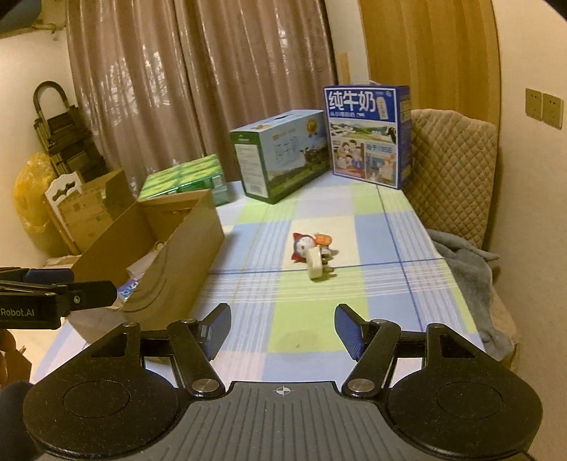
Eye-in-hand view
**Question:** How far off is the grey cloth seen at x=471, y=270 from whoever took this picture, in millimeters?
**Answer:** 656 mm

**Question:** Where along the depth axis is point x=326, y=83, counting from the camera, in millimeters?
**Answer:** 1342 mm

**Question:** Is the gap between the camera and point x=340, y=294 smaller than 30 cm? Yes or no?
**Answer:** no

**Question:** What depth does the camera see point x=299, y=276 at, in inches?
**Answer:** 18.6 in

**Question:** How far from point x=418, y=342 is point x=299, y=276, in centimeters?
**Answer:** 39.7 cm

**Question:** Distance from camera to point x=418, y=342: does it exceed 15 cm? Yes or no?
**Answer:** no

